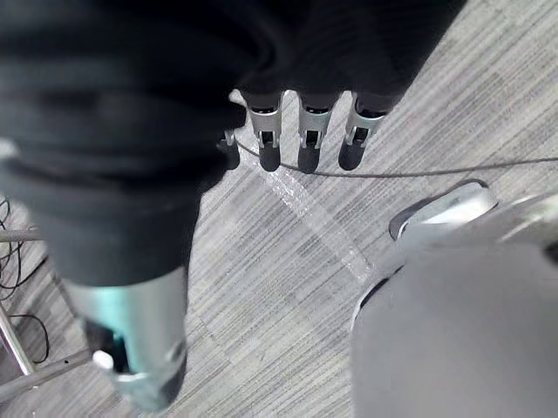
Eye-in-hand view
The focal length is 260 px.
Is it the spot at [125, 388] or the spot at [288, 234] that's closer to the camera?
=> the spot at [125, 388]
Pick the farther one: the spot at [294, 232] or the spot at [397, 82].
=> the spot at [294, 232]
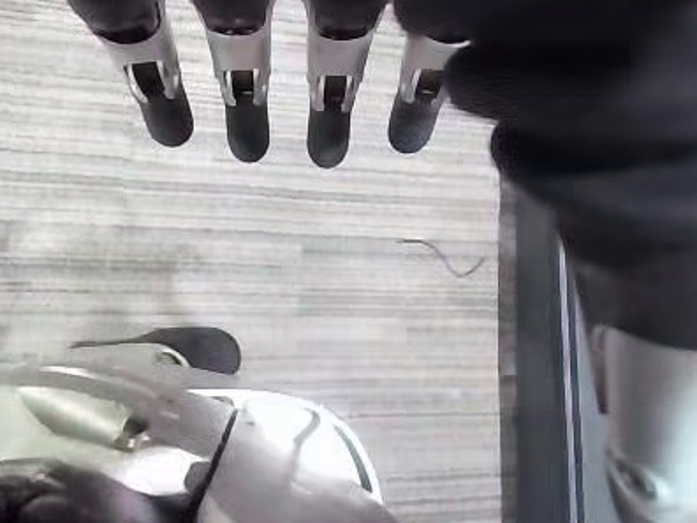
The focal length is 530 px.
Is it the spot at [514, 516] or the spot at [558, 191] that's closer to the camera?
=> the spot at [558, 191]
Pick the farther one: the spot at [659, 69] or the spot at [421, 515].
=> the spot at [421, 515]
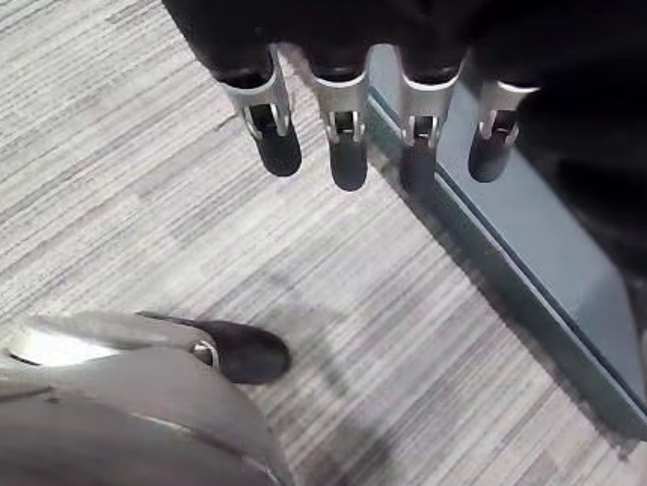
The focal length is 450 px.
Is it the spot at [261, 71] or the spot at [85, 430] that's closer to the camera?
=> the spot at [261, 71]
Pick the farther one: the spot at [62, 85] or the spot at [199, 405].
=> the spot at [62, 85]
